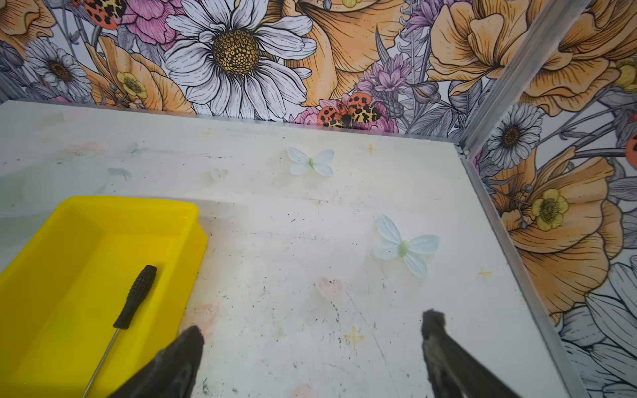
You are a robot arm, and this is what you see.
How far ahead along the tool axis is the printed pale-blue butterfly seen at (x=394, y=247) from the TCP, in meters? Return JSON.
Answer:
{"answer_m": 0.235}
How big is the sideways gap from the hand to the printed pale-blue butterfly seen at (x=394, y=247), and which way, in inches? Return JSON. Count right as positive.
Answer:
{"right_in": 5.4}
